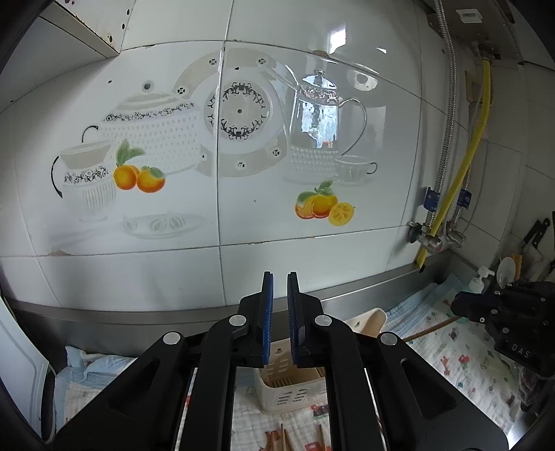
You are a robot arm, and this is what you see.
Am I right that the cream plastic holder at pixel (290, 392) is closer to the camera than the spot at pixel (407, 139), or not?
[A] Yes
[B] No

A

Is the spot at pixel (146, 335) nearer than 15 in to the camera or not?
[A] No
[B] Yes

B

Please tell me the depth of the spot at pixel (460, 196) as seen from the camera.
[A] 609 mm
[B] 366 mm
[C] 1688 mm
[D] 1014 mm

B

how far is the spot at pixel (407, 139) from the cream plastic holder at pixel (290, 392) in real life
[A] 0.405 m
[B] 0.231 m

A

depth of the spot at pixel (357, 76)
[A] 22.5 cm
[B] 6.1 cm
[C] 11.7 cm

A

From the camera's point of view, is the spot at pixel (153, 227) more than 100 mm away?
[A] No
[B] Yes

B

